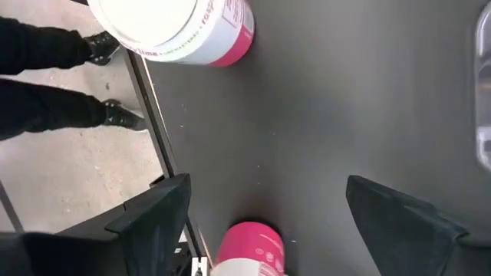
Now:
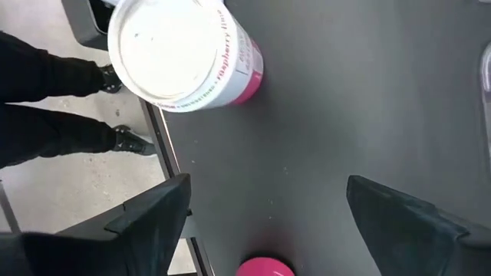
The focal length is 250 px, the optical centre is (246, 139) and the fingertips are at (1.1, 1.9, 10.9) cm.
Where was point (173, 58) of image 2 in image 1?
out of view
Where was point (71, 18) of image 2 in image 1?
out of view
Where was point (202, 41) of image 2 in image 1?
out of view
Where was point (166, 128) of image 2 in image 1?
[154, 92]
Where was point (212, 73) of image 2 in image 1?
[196, 15]
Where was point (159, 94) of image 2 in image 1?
[139, 39]
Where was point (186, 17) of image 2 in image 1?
out of view
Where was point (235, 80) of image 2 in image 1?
[222, 28]
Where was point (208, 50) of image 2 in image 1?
out of view
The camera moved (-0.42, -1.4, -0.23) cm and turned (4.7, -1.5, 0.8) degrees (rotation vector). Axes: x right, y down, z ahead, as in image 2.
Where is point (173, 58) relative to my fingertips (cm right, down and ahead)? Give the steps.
Match in image 1: out of view, so can't triangulate
Estimated depth: about 11.7 cm
Right of the camera = (x - centre x) * depth / focal length = (173 - 246) * 11.7 / 250 = -3.4 cm
Down from the camera = (y - centre y) * depth / focal length = (58 - 139) * 11.7 / 250 = -3.8 cm
Offset = (right, down, depth) - fingertips = (-3.4, -3.8, 11.7) - (1.1, 1.9, 10.9) = (-4.5, -5.7, 0.8) cm
Between the fingers? no
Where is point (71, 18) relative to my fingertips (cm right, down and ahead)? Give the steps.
Match in image 1: out of view, so can't triangulate
Estimated depth: about 20.4 cm
Right of the camera: about -14.5 cm
Down from the camera: about -10.0 cm
Offset = (right, down, depth) - fingertips = (-14.5, -10.0, 20.4) - (1.1, 1.9, 10.9) = (-15.6, -11.9, 9.5) cm
Between the fingers? no
